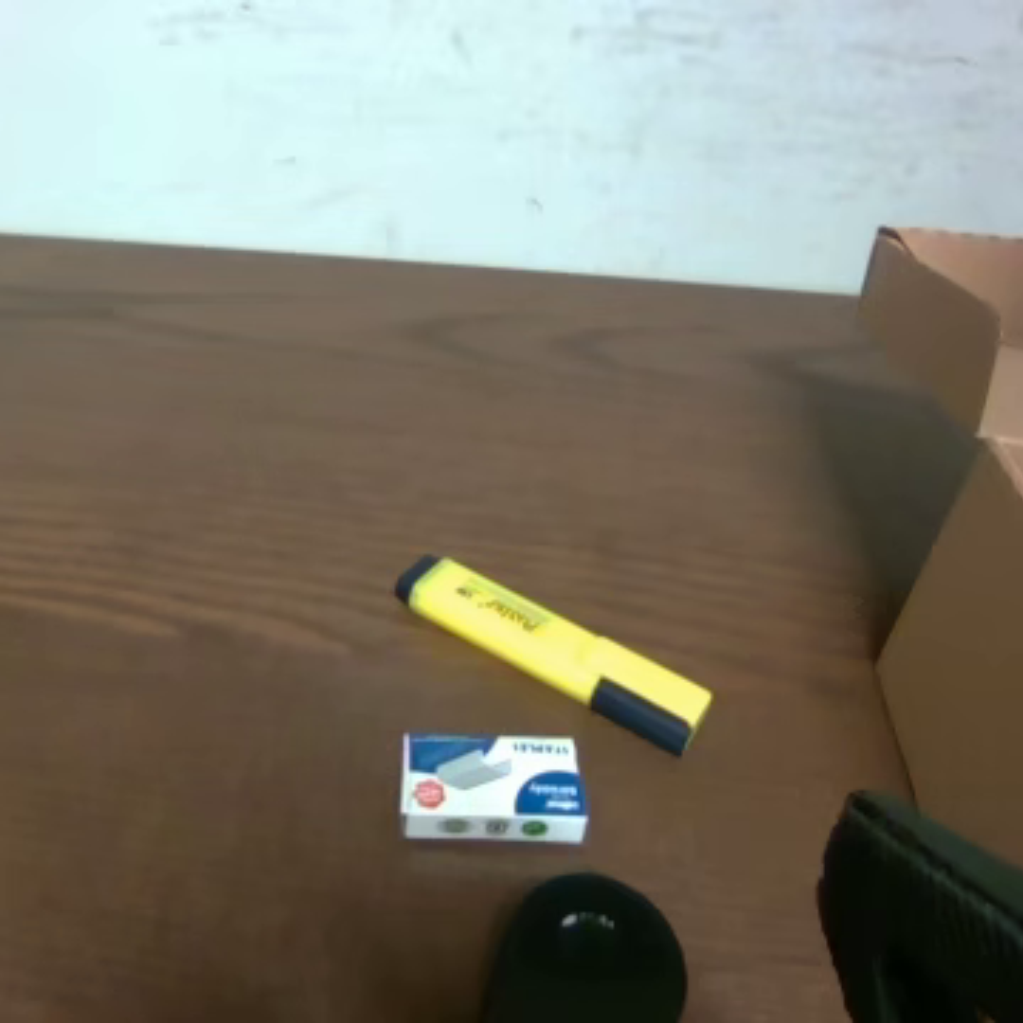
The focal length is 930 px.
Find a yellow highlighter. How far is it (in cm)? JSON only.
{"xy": [603, 677], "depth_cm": 30.6}
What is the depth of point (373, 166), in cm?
57.6
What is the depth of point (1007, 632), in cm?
24.6
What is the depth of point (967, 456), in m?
0.446
